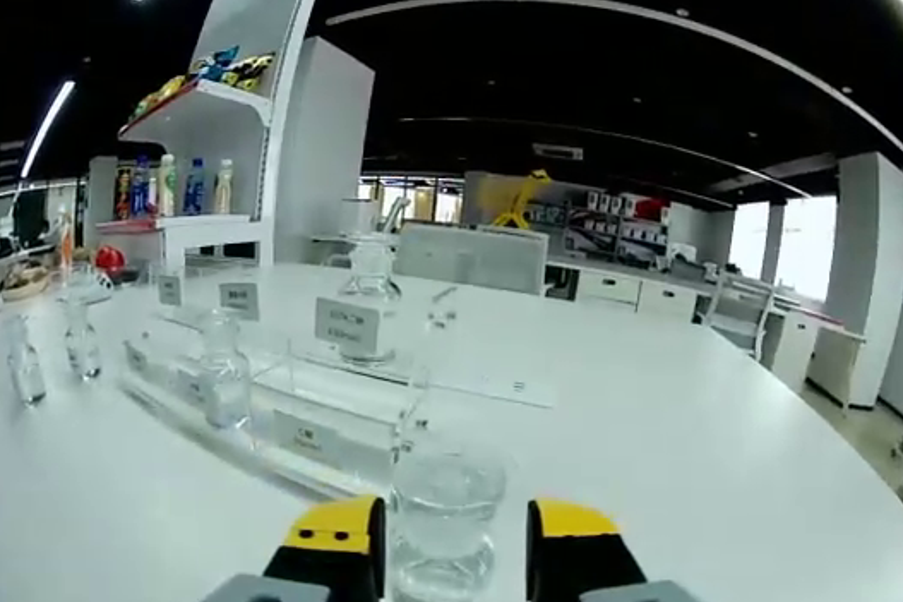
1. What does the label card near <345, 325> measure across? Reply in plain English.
About 3 cm across.
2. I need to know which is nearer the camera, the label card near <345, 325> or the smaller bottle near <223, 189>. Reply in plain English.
The label card is in front.
